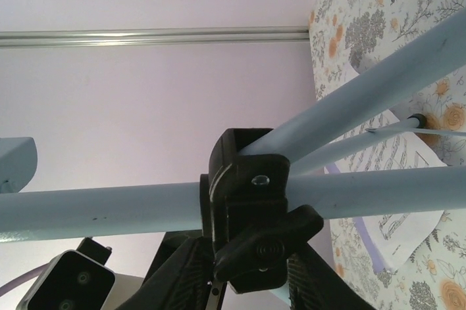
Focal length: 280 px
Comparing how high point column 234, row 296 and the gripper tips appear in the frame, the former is lower.
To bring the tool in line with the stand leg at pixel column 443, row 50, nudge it right.
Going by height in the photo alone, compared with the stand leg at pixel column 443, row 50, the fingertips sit lower.
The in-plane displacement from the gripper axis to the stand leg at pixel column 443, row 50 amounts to 5.1cm to the right and 6.5cm up.
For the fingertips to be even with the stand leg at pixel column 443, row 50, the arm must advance 0.8cm.
